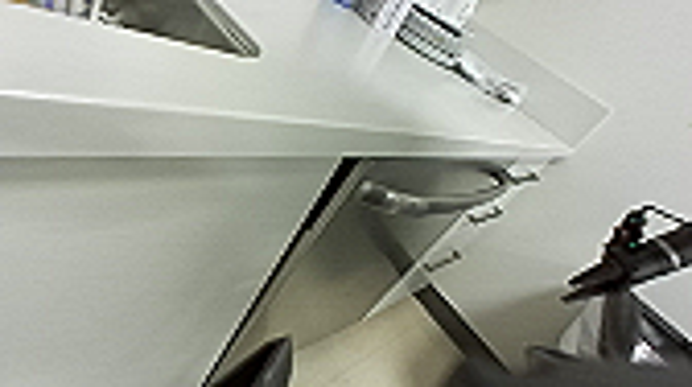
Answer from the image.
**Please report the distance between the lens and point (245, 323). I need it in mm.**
642 mm

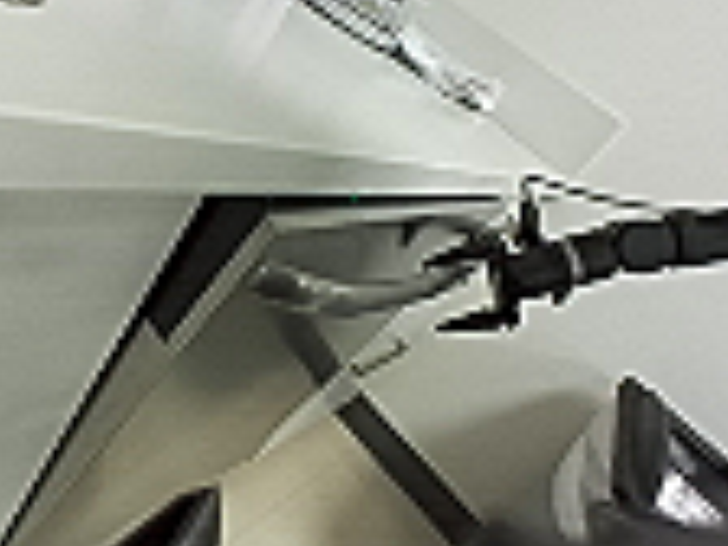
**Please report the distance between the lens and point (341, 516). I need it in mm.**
1396 mm

